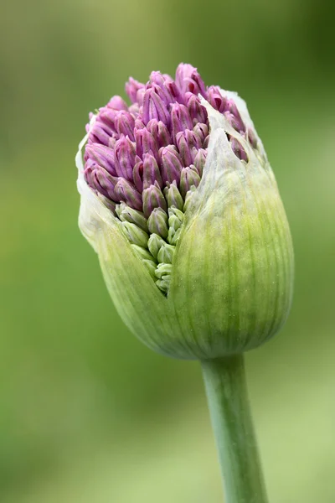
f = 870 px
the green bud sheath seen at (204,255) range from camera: 14.3 cm
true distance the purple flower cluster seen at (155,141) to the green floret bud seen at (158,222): 1.4 cm
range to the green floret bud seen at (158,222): 14.5 cm
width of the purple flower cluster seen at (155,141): 2.7 cm
